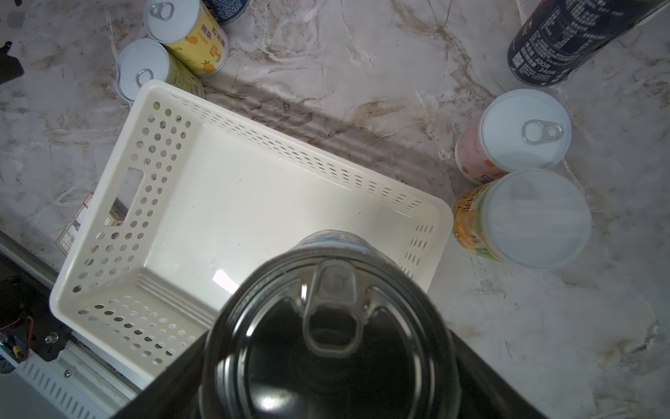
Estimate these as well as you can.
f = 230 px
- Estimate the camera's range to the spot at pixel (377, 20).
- 306 millimeters
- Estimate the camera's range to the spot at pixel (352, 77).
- 304 millimeters
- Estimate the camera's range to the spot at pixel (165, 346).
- 252 millimeters
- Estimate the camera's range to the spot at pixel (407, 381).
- 77 millimeters
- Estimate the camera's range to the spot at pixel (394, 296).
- 78 millimeters
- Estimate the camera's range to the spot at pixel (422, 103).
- 288 millimeters
